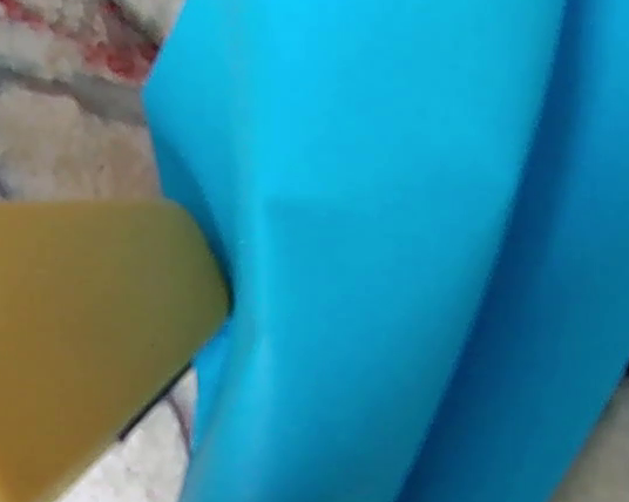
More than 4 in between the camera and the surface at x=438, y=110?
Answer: no
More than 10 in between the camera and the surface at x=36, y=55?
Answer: no
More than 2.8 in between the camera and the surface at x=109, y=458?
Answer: yes
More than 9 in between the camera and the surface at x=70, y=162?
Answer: no
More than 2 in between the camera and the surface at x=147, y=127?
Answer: yes
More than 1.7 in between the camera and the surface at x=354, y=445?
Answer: yes
